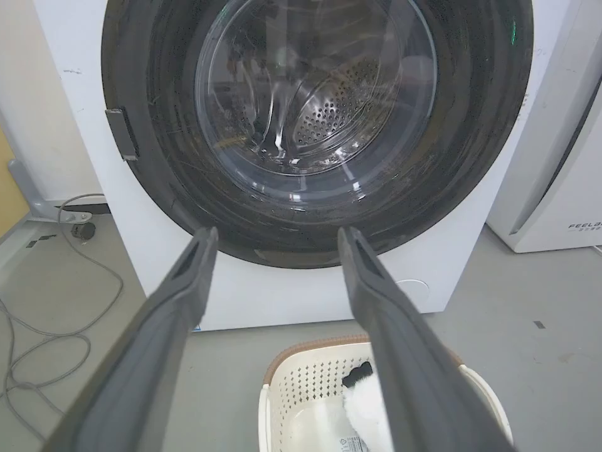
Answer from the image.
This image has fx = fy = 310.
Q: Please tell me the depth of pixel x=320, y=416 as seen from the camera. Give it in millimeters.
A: 530 millimetres.
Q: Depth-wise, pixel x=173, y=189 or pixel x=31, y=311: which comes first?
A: Pixel x=173, y=189.
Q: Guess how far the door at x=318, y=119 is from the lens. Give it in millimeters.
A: 442 millimetres.
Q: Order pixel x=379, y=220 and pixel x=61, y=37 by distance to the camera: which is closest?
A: Pixel x=61, y=37.
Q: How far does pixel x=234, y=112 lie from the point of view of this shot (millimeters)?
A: 410 millimetres.
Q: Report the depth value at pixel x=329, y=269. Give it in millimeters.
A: 561 millimetres.
